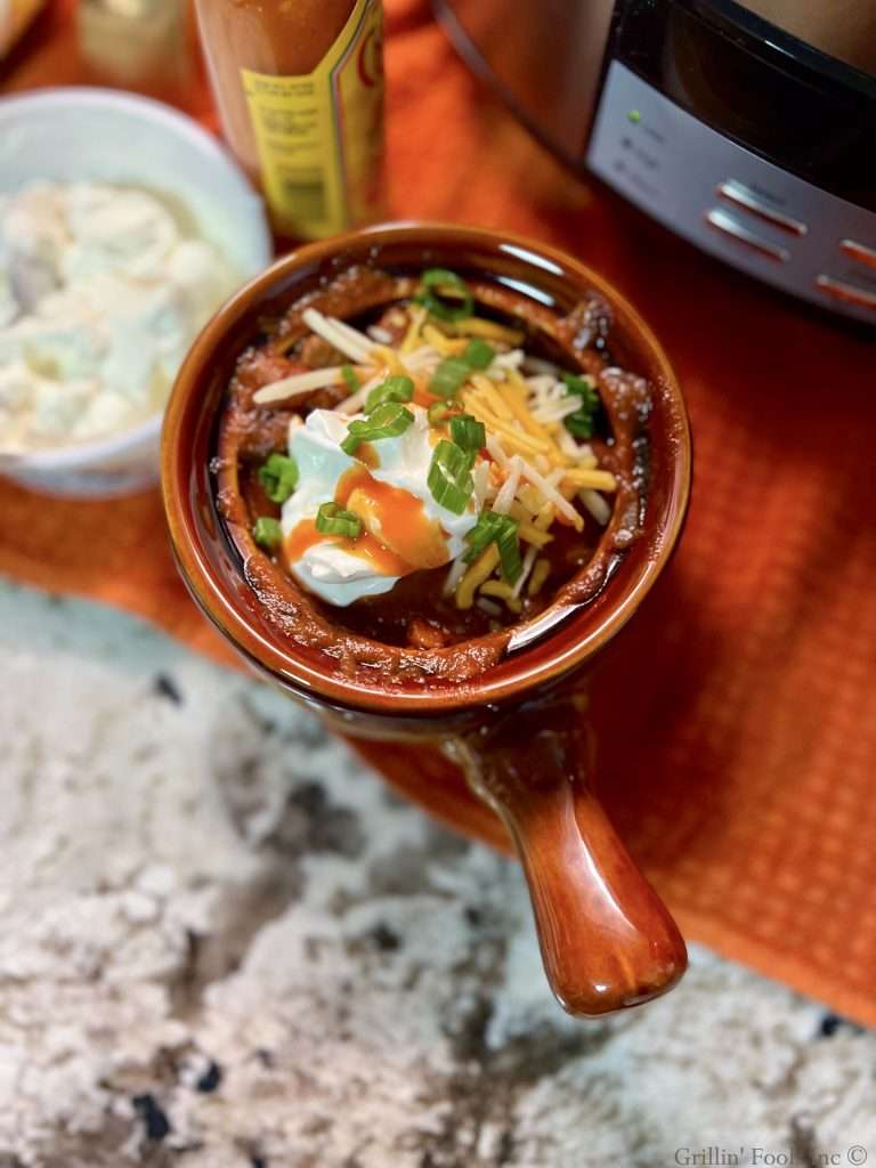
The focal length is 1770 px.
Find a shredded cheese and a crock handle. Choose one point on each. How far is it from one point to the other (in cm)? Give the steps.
Shredded cheese: at (298, 386), depth ~ 43.9 cm
Crock handle: at (574, 862), depth ~ 41.4 cm
Gap in the image plane ~ 13.2 cm
Depth gap = 43.9 - 41.4 = 2.5 cm
Straight-line distance = sqrt(gap in the image plane**2 + depth gap**2) = sqrt(13.2**2 + 2.5**2) = 13.4 cm
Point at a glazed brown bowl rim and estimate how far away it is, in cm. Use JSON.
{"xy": [526, 655], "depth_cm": 41.5}
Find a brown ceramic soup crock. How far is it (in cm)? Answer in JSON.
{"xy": [542, 657], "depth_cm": 41.3}
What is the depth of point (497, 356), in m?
0.449
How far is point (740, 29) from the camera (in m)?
0.418
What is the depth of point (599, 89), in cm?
47.7
